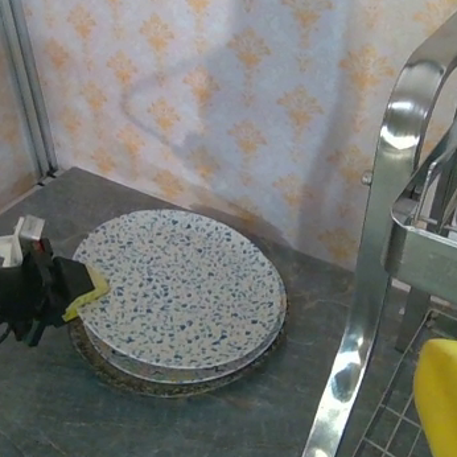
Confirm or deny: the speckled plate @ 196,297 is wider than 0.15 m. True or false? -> true
